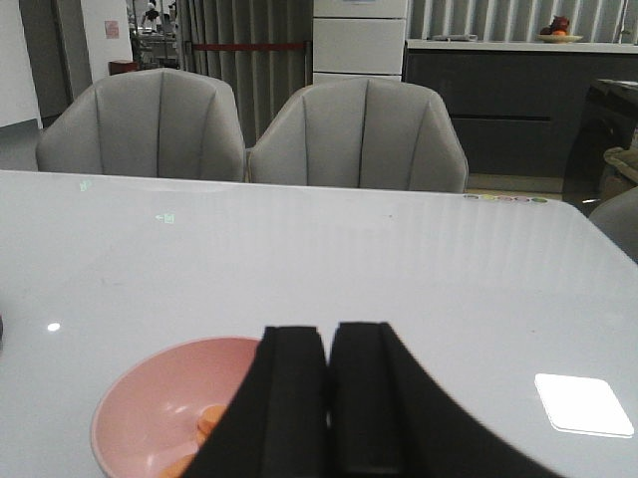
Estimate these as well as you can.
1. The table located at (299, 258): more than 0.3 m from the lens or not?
Yes
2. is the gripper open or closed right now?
it looks closed
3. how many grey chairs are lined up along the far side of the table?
two
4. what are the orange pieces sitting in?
bowl
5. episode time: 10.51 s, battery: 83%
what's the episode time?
10.51 s
